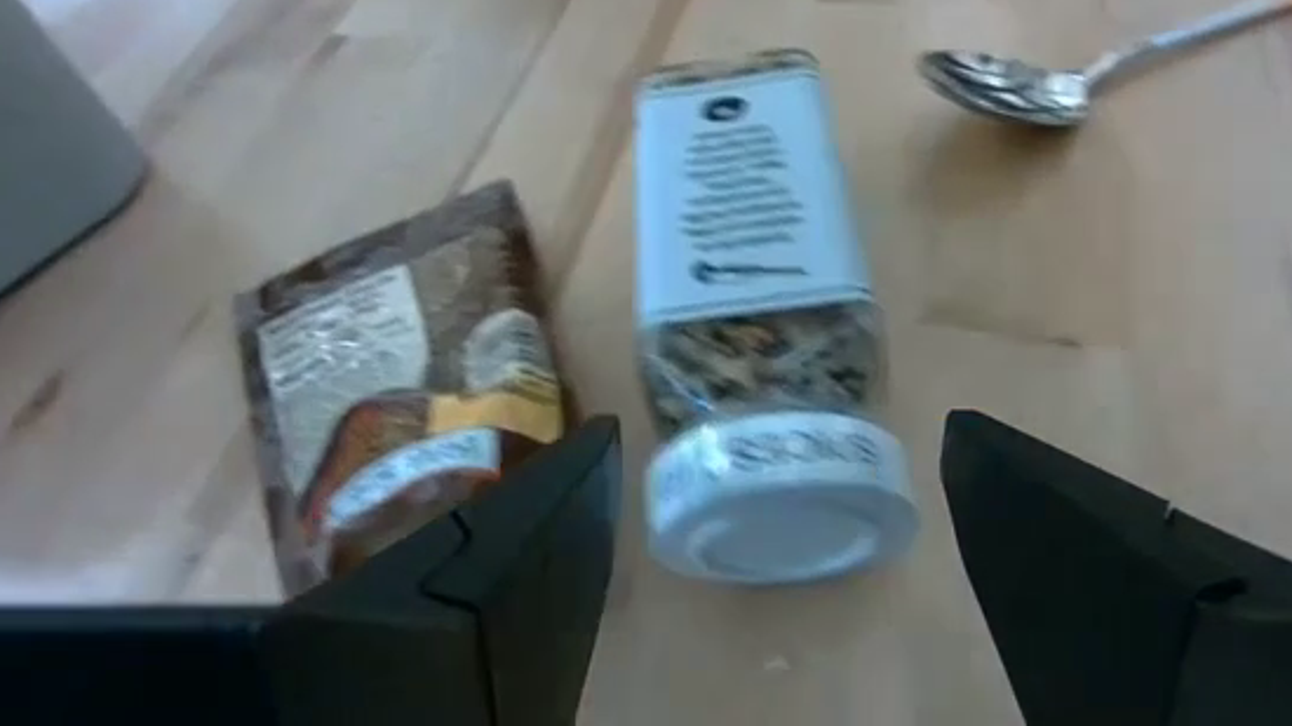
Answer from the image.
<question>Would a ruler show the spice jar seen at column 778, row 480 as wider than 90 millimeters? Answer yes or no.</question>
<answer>No</answer>
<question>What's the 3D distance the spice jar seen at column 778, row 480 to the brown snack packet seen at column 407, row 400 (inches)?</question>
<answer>About 3 inches, straight-line.</answer>
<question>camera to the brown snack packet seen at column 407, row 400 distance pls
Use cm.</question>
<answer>Roughly 14 centimeters.</answer>
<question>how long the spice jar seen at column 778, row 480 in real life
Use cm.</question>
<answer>Best guess, 11 centimeters.</answer>
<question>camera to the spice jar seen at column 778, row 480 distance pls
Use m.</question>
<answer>Around 0.11 meters.</answer>
